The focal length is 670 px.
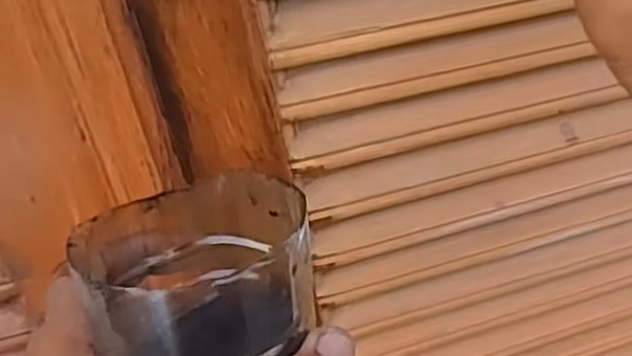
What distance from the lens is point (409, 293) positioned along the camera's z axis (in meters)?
0.411

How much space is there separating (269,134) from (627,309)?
0.313 m

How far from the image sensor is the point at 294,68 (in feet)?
1.097

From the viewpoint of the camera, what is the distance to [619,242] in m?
0.432

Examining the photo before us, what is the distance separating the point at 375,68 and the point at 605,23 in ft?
0.561

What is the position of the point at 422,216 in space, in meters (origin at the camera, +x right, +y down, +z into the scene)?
(0.064, 0.023, 0.385)

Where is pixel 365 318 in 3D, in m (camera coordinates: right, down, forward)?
(0.033, 0.089, 0.414)

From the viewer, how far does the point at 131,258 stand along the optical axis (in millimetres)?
235

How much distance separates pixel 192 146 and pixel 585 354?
13.72 inches

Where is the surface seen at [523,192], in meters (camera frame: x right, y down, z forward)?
(0.128, 0.009, 0.394)

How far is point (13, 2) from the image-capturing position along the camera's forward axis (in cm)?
29.2

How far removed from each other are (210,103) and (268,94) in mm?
27

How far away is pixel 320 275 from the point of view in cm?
39.6

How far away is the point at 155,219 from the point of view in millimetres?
238

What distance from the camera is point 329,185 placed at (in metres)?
0.368

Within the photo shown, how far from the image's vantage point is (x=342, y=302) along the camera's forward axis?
40.5cm
